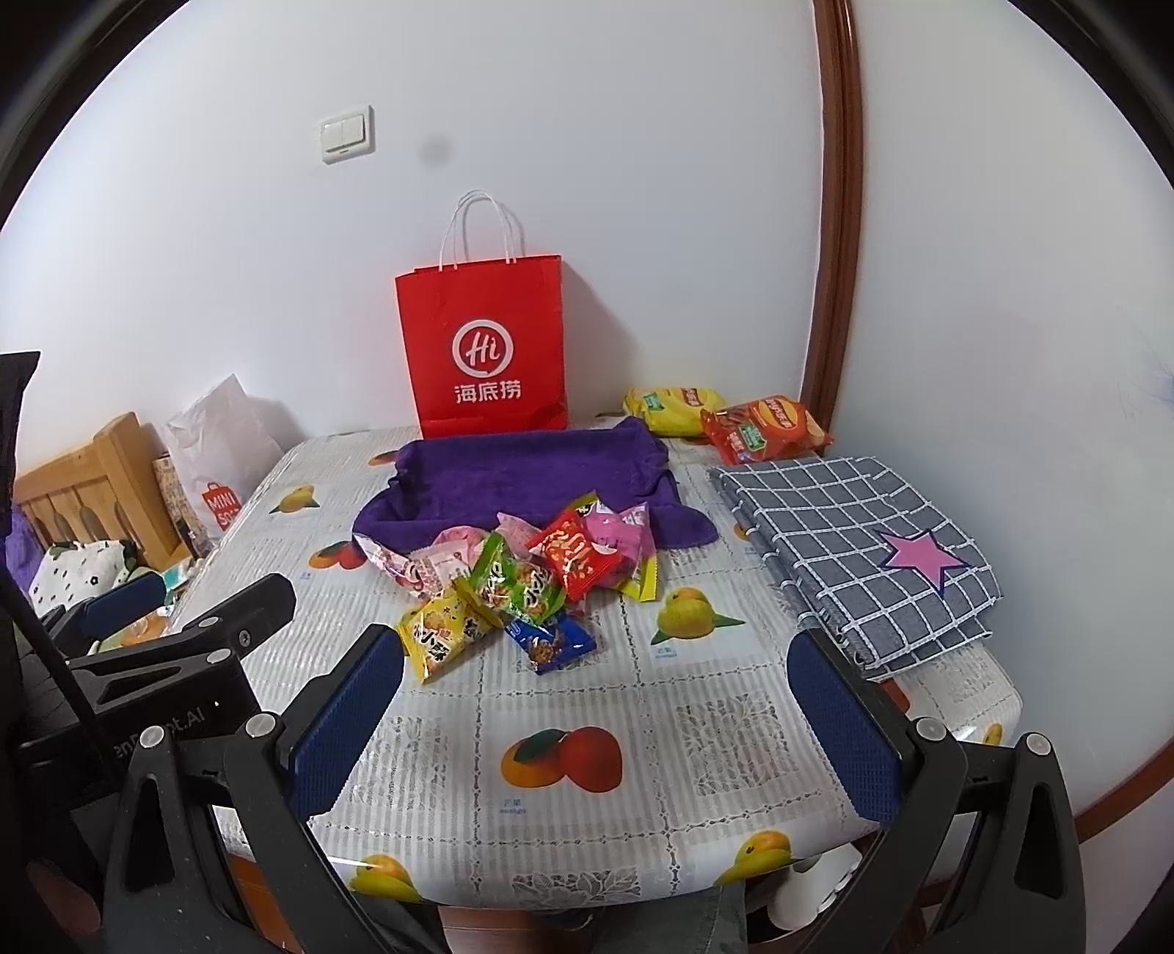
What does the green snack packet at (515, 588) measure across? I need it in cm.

4.9 centimetres

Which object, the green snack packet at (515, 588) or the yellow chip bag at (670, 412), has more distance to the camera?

the yellow chip bag

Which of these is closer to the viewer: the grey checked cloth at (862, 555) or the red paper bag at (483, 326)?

the grey checked cloth

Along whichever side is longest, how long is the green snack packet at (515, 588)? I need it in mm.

77 millimetres

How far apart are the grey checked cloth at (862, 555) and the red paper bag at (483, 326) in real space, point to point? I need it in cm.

54.3 centimetres

